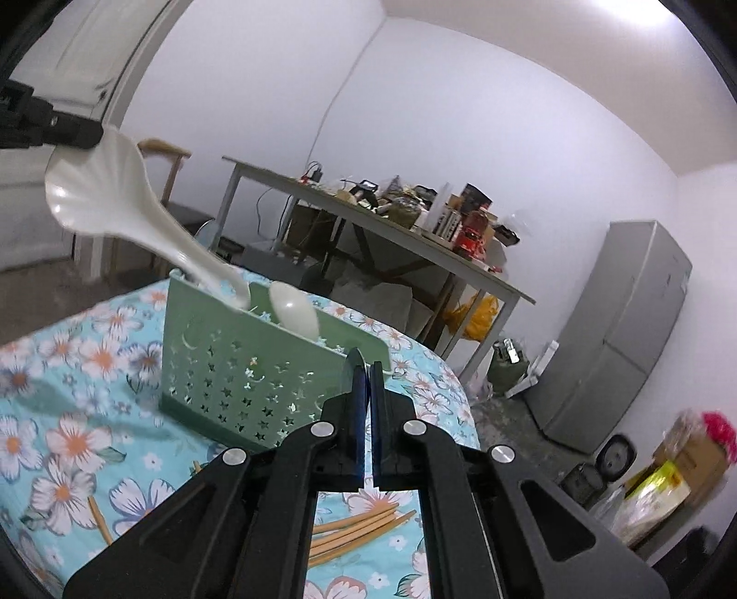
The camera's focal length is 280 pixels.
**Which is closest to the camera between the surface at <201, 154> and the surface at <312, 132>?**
surface at <201, 154>

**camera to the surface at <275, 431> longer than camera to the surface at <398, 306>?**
no

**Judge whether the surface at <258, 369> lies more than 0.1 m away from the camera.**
yes

